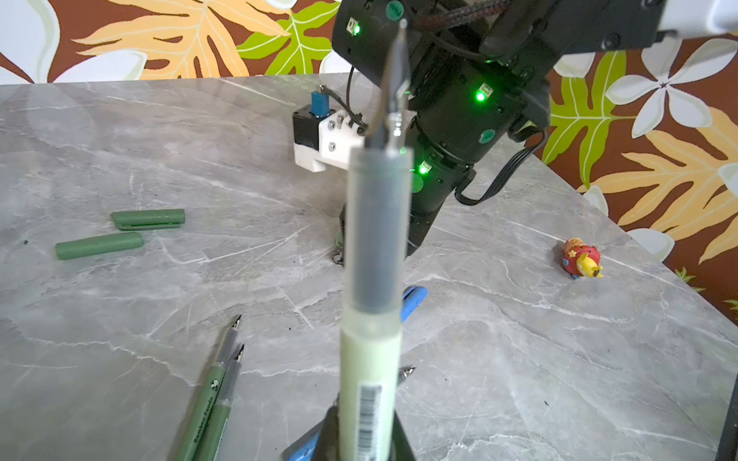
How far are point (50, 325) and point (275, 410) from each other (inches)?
Roughly 6.8 inches
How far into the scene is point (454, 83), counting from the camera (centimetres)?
Roughly 20.2 centimetres
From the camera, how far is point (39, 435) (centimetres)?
Roughly 18.3 centimetres
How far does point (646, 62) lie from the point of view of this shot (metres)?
Roughly 0.533 metres
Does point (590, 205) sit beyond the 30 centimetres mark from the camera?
Yes
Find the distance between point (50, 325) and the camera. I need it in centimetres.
Roughly 22.1 centimetres
